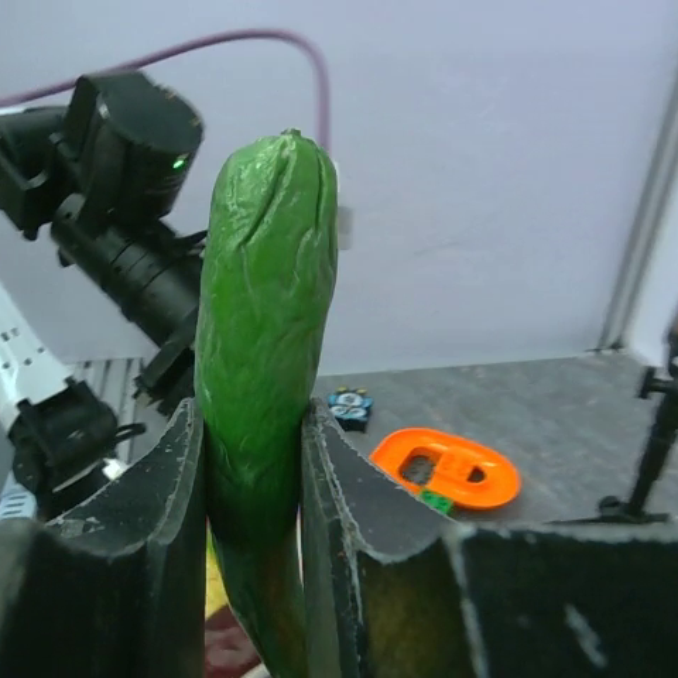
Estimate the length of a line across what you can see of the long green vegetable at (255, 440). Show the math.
Physical size: about 10.4 cm
Edges: (242, 623), (278, 136)
Apparent size = sqrt((278 - 242)^2 + (623 - 136)^2) = 488 px
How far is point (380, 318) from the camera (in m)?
0.888
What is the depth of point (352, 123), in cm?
74.7
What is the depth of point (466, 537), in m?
0.039
